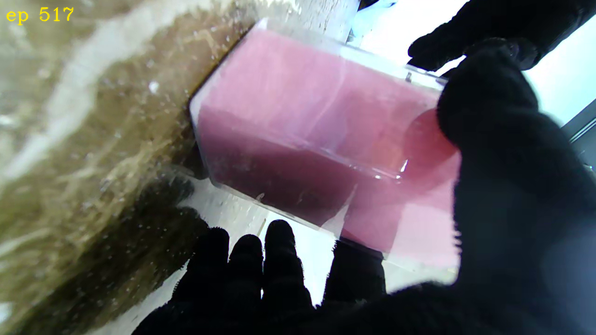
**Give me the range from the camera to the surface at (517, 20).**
20.3 centimeters

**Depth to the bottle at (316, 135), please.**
7.7 centimeters

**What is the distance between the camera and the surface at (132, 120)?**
6.4 centimeters

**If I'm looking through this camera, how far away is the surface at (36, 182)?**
4.7 centimeters

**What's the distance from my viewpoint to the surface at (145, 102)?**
6.6 centimeters

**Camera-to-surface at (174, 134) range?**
8.4 centimeters

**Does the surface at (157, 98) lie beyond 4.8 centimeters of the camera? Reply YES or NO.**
YES

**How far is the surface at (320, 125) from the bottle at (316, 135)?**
0.4 centimeters

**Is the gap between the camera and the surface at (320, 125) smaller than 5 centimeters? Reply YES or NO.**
NO

